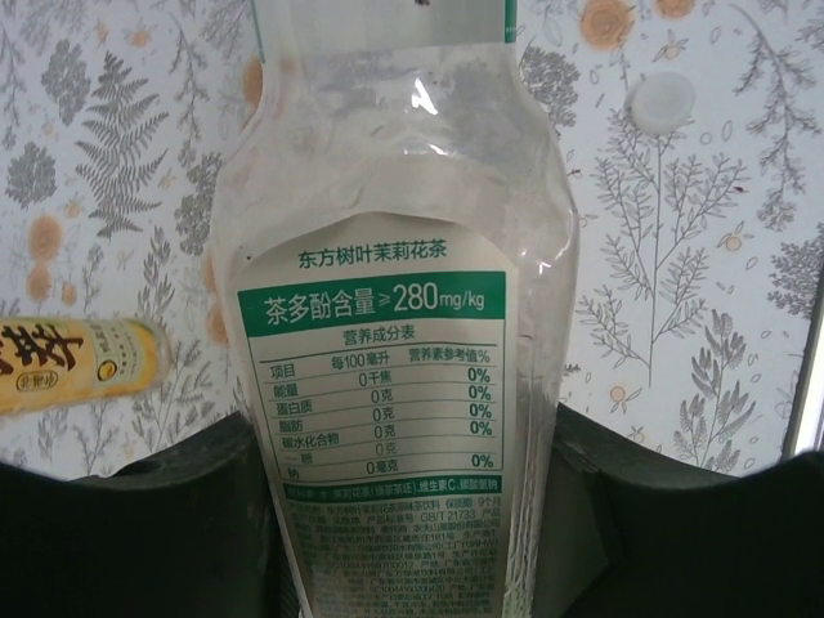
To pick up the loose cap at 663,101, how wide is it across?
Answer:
3.8 cm.
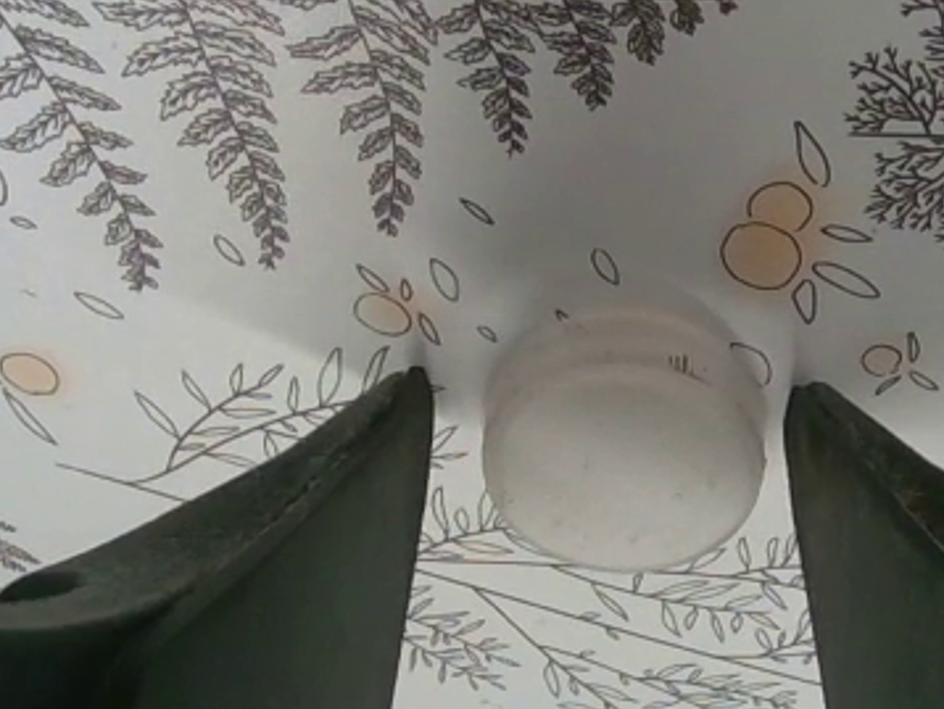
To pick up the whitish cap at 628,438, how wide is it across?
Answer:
3.9 cm.
